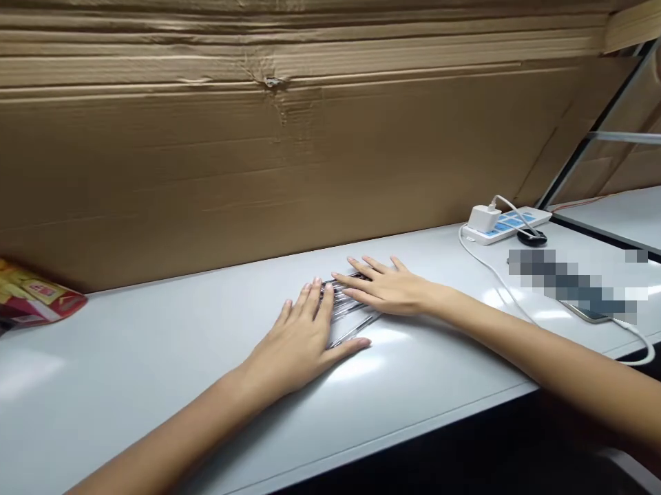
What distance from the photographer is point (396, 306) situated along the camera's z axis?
0.905 ft

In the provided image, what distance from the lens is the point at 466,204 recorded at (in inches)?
17.87

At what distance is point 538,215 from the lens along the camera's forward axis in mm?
435

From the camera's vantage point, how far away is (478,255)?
391 millimetres

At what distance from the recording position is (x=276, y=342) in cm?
25.8

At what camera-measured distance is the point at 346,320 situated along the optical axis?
313 mm

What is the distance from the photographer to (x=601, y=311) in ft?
0.807
